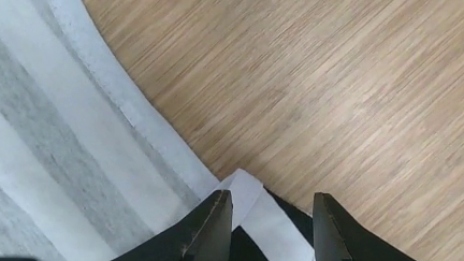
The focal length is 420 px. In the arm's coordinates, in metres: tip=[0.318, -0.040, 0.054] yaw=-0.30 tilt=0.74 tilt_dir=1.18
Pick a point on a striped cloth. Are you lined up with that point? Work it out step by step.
Striped cloth: at (59, 170)
Spot straight below the gripper: (264, 184)
Gap right in the image ≈ -0.087 m
Gap up in the image ≈ 0.005 m
Image right, in the arm's axes = (cos(yaw), sin(yaw)) = (cos(-0.30), sin(-0.30)) = (0.955, -0.296)
Image up, in the arm's axes = (-sin(yaw), cos(yaw)) = (0.296, 0.955)
Move = gap right × image right + gap up × image up = -0.087 × (0.955, -0.296) + 0.005 × (0.296, 0.955) = (-0.082, 0.031) m
Target = tip + move = (0.318, -0.040) + (-0.082, 0.031) = (0.236, -0.009) m
Distance to move = √((-0.082)² + 0.031²) = 0.088 m
Lined up (within 0.02 m)? 0.088 ≥ 0.02, so no
